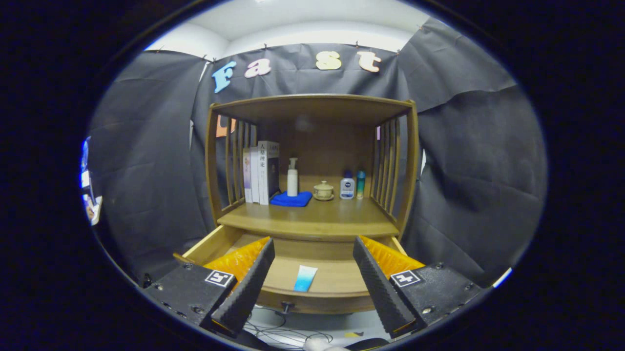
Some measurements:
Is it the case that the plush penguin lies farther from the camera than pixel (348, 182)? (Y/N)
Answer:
not visible
Point to a blue cloth.
Answer:
(293, 201)
Where in the image do you see a small white-and-blue tube, and how far from the camera (in m)?
Answer:
(305, 279), 0.319 m
How far is pixel (223, 186) from me, looking through this camera?
Answer:
1.059 m
Could you work out the distance between pixel (245, 218) and the white pump bottle at (292, 178)?
Answer:
0.291 m
